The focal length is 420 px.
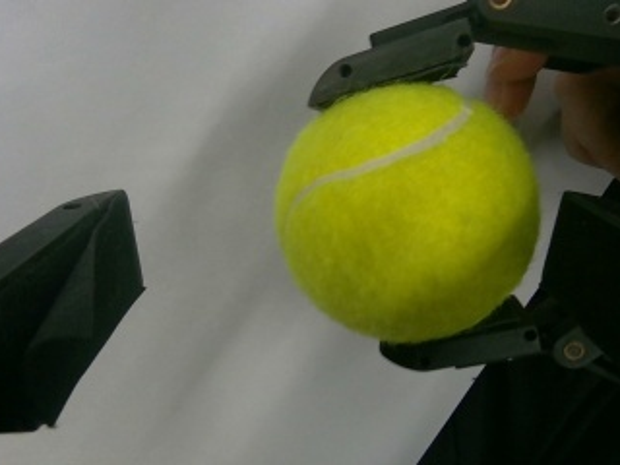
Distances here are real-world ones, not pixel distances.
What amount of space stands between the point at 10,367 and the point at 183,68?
0.452ft

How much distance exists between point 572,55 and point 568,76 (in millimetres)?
69

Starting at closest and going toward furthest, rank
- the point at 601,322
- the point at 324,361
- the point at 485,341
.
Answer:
the point at 601,322 < the point at 485,341 < the point at 324,361

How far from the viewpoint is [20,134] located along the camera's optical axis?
6.40 inches

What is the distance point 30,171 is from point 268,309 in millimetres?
109

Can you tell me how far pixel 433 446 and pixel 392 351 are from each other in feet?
0.431

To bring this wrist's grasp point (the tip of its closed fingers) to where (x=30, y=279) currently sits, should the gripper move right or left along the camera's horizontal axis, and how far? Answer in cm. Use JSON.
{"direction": "left", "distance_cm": 4.8}

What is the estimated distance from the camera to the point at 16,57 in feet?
0.520

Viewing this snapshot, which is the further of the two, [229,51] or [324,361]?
[324,361]

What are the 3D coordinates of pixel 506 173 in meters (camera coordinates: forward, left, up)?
(0.088, -0.042, 0.013)

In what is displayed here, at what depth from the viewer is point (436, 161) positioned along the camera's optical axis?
0.085 m

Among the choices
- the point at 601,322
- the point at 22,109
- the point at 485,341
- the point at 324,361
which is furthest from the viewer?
the point at 324,361

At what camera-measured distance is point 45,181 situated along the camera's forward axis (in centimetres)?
16.6

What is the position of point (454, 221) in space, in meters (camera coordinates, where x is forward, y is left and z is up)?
(0.085, -0.029, 0.002)

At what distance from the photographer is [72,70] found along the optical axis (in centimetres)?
16.2

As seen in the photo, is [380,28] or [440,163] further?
[380,28]

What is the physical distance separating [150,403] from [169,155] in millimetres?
107

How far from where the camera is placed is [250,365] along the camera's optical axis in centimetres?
18.9

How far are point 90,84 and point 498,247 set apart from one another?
157 millimetres

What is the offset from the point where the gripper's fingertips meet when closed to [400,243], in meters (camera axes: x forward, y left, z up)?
(-0.021, -0.010, -0.007)

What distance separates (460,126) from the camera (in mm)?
87

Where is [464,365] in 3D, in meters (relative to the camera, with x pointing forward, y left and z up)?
(0.114, -0.043, -0.037)

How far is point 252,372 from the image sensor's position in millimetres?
189

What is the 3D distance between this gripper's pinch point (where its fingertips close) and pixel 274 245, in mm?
79

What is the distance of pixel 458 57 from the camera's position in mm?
96

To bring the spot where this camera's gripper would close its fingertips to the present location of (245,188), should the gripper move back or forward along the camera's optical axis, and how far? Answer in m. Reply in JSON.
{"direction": "forward", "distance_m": 0.070}

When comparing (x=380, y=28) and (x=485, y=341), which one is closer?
(x=485, y=341)
